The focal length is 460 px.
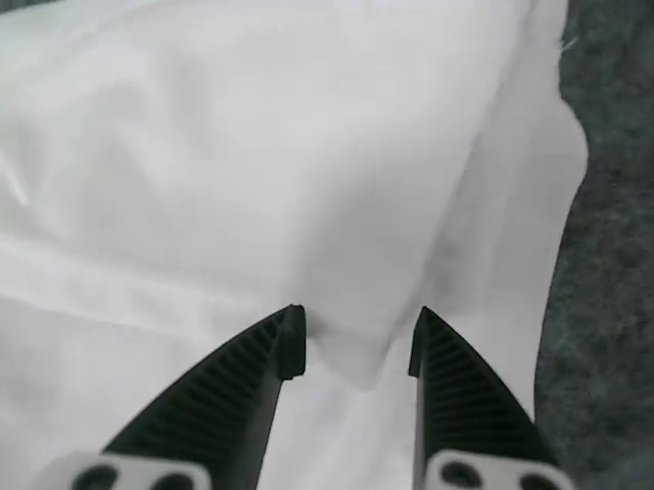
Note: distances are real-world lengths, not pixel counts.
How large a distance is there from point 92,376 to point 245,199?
0.271ft

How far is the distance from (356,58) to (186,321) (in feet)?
0.30

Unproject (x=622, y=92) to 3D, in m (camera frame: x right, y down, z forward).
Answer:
(0.077, -0.038, 0.119)

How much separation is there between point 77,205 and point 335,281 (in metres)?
0.08

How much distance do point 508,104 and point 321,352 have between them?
0.300 feet

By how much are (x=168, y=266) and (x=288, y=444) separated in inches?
2.95

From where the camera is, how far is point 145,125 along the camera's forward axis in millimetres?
130

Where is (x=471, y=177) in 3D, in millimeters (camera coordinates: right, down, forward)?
(42, -18, 129)

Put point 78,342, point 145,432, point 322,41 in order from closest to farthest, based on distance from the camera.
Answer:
point 145,432, point 322,41, point 78,342

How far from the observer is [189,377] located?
9.8 cm

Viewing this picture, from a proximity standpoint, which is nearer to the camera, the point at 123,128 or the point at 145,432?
the point at 145,432

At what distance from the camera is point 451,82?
0.12 meters

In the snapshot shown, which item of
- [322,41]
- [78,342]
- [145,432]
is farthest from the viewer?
[78,342]

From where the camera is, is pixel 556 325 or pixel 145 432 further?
pixel 556 325

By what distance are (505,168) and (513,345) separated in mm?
55

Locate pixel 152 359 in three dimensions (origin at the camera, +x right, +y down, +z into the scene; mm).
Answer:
(-55, 38, 151)

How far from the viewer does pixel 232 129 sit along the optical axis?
129 millimetres

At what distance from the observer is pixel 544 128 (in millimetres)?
124

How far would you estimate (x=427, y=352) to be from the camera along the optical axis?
0.11 metres

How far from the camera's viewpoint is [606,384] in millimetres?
146

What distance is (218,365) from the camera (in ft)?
0.34

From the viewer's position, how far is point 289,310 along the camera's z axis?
0.416 feet
